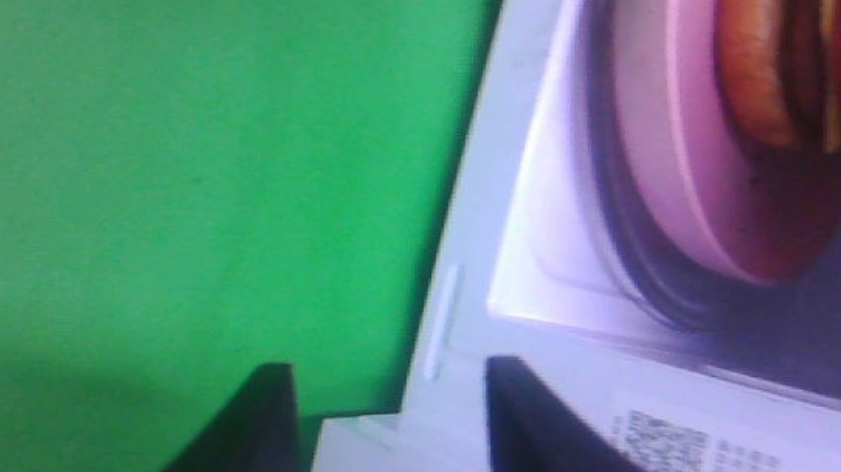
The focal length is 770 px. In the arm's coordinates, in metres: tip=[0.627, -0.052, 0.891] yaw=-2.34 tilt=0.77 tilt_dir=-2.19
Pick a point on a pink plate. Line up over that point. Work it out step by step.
Pink plate: pixel (748, 210)
Where the gripper would land: (57, 246)
Offset right in the image ≈ 0.271 m
Offset up in the image ≈ -0.024 m (as if seen from straight overhead; perspective puts the point's pixel above the landing spot)
Image right, in the arm's axes = (cos(yaw), sin(yaw)) = (cos(-2.34), sin(-2.34)) = (-0.696, -0.718)
Image up, in the arm's axes = (-sin(yaw), cos(yaw)) = (0.718, -0.696)
Move = offset right × image right + offset up × image up = 0.271 × (-0.696, -0.718) + (-0.024) × (0.718, -0.696) = (-0.206, -0.178) m
Goal = tip + move = (0.627, -0.052) + (-0.206, -0.178) = (0.421, -0.230) m
Length of the move = √((-0.206)² + (-0.178)²) = 0.272 m
Lined up before the move (within 0.02 m)? 0.272 ≥ 0.02, so no
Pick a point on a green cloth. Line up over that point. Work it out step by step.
Green cloth: pixel (180, 92)
Where the gripper would land: (57, 246)
Offset right in the image ≈ 0.037 m
Offset up in the image ≈ 0.036 m
Image right, in the arm's axes = (cos(yaw), sin(yaw)) = (cos(-2.34), sin(-2.34)) = (-0.696, -0.718)
Image up, in the arm's axes = (-sin(yaw), cos(yaw)) = (0.718, -0.696)
Move = offset right × image right + offset up × image up = 0.037 × (-0.696, -0.718) + 0.036 × (0.718, -0.696) = (0.000, -0.052) m
Goal = tip + move = (0.627, -0.052) + (0.000, -0.052) = (0.627, -0.104) m
Length of the move = √(0.000² + (-0.052)²) = 0.052 m
Lined up before the move (within 0.02 m)? 0.052 ≥ 0.02, so no
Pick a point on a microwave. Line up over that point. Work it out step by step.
Microwave: pixel (539, 218)
Where the gripper would land: (57, 246)
Offset right in the image ≈ 0.146 m
Offset up in the image ≈ -0.010 m (as if seen from straight overhead; perspective puts the point's pixel above the landing spot)
Image right, in the arm's axes = (cos(yaw), sin(yaw)) = (cos(-2.34), sin(-2.34)) = (-0.696, -0.718)
Image up, in the arm's axes = (-sin(yaw), cos(yaw)) = (0.718, -0.696)
Move = offset right × image right + offset up × image up = 0.146 × (-0.696, -0.718) + (-0.010) × (0.718, -0.696) = (-0.109, -0.098) m
Goal = tip + move = (0.627, -0.052) + (-0.109, -0.098) = (0.518, -0.150) m
Length of the move = √((-0.109)² + (-0.098)²) = 0.147 m
Lined up before the move (within 0.02 m)? 0.147 ≥ 0.02, so no
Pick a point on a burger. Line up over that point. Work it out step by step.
Burger: pixel (796, 11)
Where the gripper would land: (57, 246)
Offset right in the image ≈ 0.254 m
Offset up in the image ≈ 0.060 m
Image right, in the arm's axes = (cos(yaw), sin(yaw)) = (cos(-2.34), sin(-2.34)) = (-0.696, -0.718)
Image up, in the arm's axes = (-sin(yaw), cos(yaw)) = (0.718, -0.696)
Move = offset right × image right + offset up × image up = 0.254 × (-0.696, -0.718) + 0.060 × (0.718, -0.696) = (-0.134, -0.224) m
Goal = tip + move = (0.627, -0.052) + (-0.134, -0.224) = (0.493, -0.276) m
Length of the move = √((-0.134)² + (-0.224)²) = 0.261 m
Lined up before the move (within 0.02 m)? 0.261 ≥ 0.02, so no
